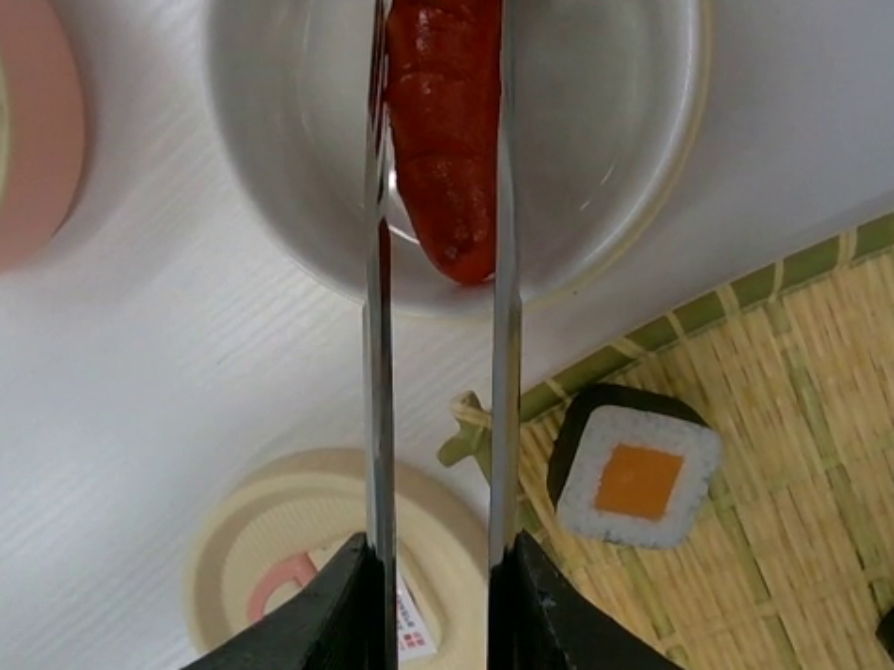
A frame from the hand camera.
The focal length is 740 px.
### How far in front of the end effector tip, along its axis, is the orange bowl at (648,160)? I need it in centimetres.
9 centimetres.

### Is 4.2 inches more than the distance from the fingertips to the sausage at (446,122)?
Yes.

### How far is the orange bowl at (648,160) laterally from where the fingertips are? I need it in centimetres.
Right 5 centimetres.

